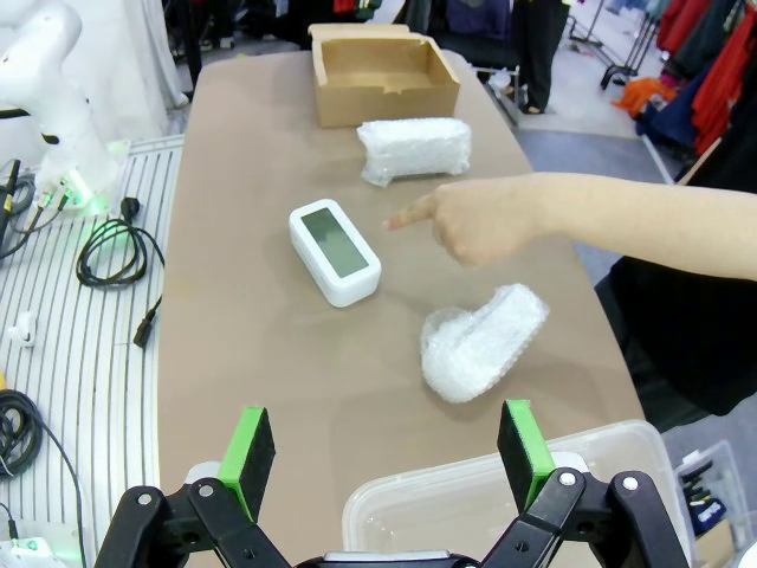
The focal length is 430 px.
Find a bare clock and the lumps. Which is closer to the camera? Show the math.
Bare clock: pixel (336, 250), depth ≈ 51.8 cm
Lumps: pixel (413, 150), depth ≈ 61.1 cm
Compare the depths: 51.8 < 61.1
Closer to the camera: bare clock
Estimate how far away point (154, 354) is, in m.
0.607
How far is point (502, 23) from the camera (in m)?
2.079
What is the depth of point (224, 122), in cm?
70.3
